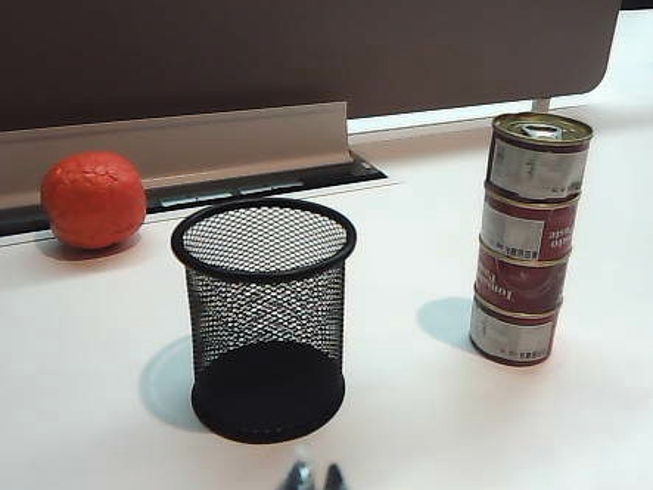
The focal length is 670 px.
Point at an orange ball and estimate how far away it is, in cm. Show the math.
Position in the image: (92, 191)
Endpoints: (76, 154), (111, 244)
Span in pixels = √((111 − 76)² + (244 − 154)²) = 97 px
Actual span ≈ 7.0 cm
Distance = focal length × actual span ÷ span in pixels = 670 × 7.0 ÷ 97 = 48.4 cm
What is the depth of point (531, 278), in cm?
38.0
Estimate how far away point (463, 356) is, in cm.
41.2
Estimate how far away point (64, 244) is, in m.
0.519
